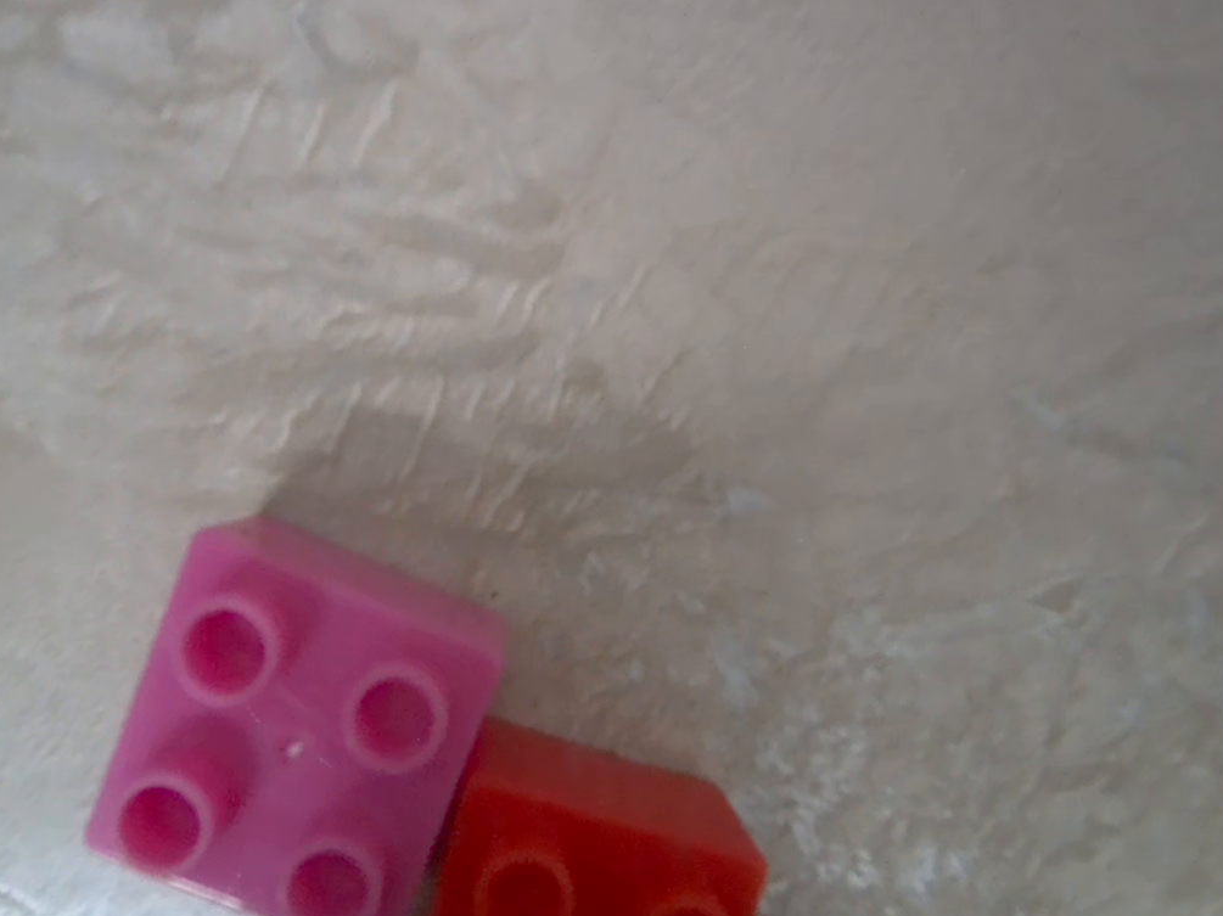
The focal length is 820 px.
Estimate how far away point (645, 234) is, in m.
0.10
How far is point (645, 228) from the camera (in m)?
0.10
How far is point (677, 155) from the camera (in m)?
0.10
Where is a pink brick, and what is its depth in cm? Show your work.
Pixel: (318, 684)
Endpoints: (144, 672), (454, 792)
Apparent size = sqrt((454 - 144)**2 + (792 - 672)**2) = 332 px
True size ~ 3.2 cm
Distance from the camera = focal length * true size / apparent size = 820 * 3.2 / 332 = 7.9 cm
